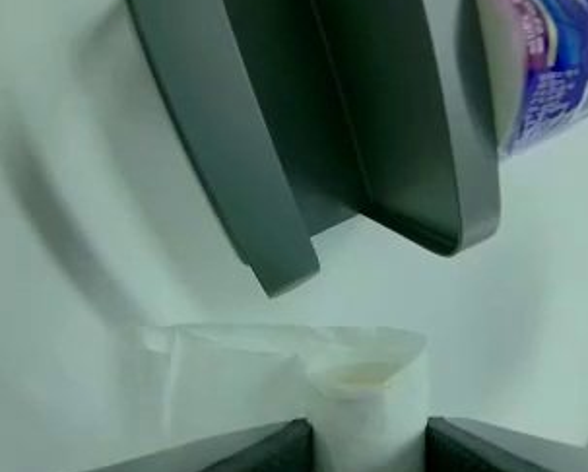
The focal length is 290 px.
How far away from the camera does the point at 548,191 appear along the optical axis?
0.222 m

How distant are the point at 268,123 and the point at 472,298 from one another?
22.1cm

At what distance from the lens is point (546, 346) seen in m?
0.314

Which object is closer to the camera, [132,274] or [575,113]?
[575,113]

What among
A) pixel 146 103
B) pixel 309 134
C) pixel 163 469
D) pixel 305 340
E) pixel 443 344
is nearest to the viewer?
pixel 163 469

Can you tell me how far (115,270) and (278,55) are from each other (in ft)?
0.441

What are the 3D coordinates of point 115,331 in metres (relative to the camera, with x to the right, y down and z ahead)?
(-0.103, 0.050, 0.156)

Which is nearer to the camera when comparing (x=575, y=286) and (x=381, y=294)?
(x=381, y=294)

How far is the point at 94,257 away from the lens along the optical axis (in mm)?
144

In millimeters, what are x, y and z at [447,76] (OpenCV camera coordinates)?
(41, -47, 72)

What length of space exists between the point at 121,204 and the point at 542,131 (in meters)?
0.185

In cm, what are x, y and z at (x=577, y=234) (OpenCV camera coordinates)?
(34.4, -1.5, 25.9)

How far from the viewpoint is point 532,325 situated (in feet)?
0.921

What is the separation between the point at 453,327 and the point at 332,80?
0.224 metres

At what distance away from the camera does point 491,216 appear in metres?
0.090

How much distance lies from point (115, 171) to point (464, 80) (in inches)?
5.85

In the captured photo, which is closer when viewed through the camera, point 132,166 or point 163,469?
point 163,469

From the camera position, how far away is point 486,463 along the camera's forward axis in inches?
2.11

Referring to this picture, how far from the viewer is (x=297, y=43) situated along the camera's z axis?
0.138 meters

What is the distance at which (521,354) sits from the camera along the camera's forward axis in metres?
0.292

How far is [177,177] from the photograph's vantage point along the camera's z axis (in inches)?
5.78

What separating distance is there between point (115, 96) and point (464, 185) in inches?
5.98

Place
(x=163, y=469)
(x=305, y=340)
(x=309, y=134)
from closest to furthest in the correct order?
1. (x=163, y=469)
2. (x=309, y=134)
3. (x=305, y=340)
